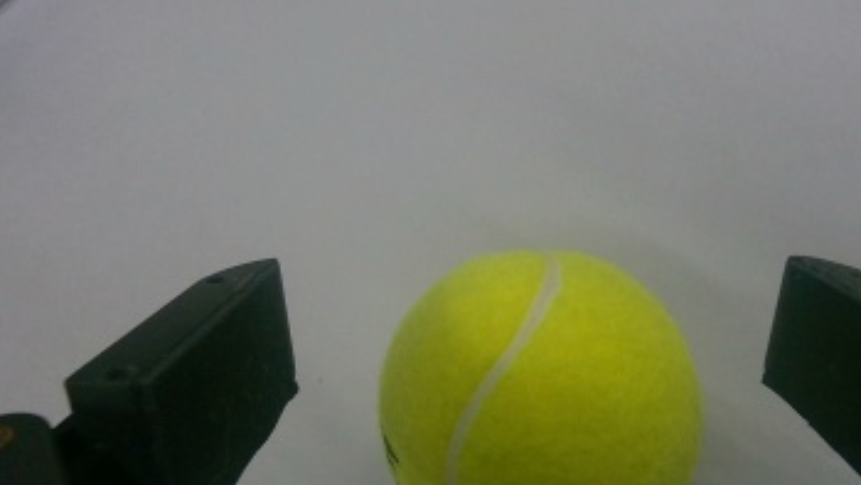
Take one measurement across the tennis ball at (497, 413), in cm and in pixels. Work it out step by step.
True size ~ 6.0 cm
Edges: (380, 413), (699, 413)
Apparent size = 699 - 380 = 319 px
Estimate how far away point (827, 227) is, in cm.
14.4
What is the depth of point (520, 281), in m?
0.095
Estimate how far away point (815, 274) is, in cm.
8.3
